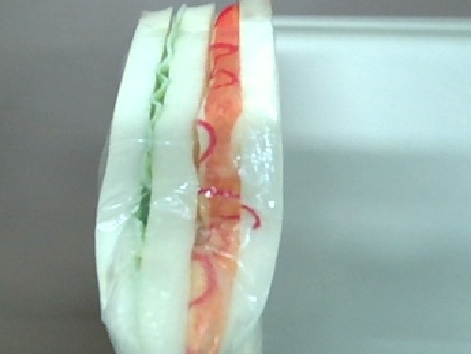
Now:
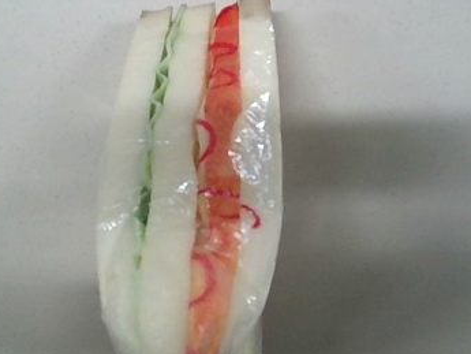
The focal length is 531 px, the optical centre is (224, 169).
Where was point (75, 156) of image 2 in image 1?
[298, 233]
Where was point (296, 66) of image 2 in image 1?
out of view
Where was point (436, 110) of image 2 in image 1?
out of view
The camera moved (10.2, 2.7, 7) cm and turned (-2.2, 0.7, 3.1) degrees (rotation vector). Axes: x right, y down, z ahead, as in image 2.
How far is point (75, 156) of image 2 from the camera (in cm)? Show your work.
Same point in image 1: (298, 233)
Lens distortion: small
Without the rotation = (298, 233) rotated by (2.2, -0.7, -3.1) degrees = (294, 208)
Parallax in x = 294 - 75 = 219 px
Pixels from centre = 294 - 224 = 70 px
Depth = (focal length * move right - pixels from centre * move ahead) / parallax = (531 * 10.2 - 70 * 7) / 219 = (5416.2 - 490) / 219 = 4926.2 / 219 = 22.5 cm
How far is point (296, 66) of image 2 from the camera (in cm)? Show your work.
Same point in image 1: out of view, so can't triangulate
Depth by eye ~ 21.3 cm
